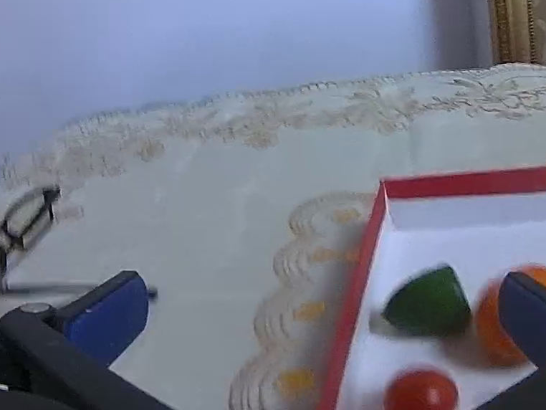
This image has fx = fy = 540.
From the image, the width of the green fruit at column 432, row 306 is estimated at 4 cm.
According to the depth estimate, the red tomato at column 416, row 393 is 17 cm from the camera.
